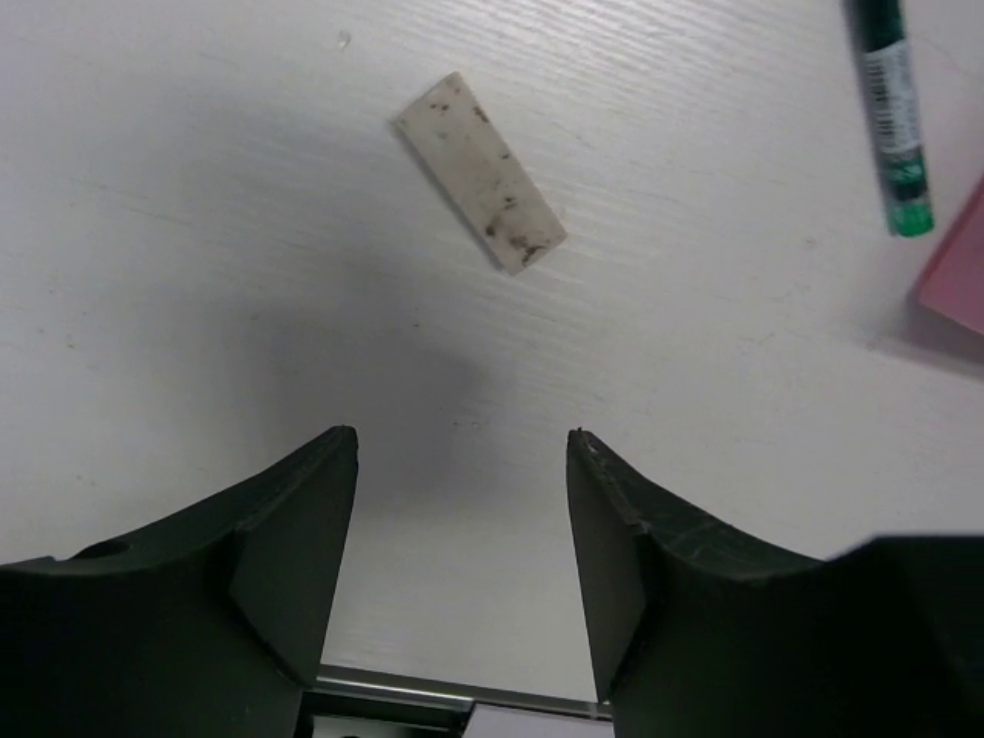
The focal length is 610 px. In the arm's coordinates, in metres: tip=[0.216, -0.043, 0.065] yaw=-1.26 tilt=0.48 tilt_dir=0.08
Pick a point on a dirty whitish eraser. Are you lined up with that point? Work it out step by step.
Dirty whitish eraser: pixel (449, 129)
Spot straight below the gripper: (446, 357)
Error right in the image ≈ 0.001 m
Error up in the image ≈ 0.070 m
Image right, in the arm's axes = (cos(yaw), sin(yaw)) = (cos(-1.26), sin(-1.26)) = (0.306, -0.952)
Image up, in the arm's axes = (-sin(yaw), cos(yaw)) = (0.952, 0.306)
Move = error right · image right + error up · image up = 0.001 · (0.306, -0.952) + 0.070 · (0.952, 0.306) = (0.067, 0.020) m
Goal = tip + move = (0.216, -0.043) + (0.067, 0.020) = (0.283, -0.023) m
Distance to move = √(0.067² + 0.020²) = 0.070 m
Lined up (within 0.02 m)? 0.070 ≥ 0.02, so no
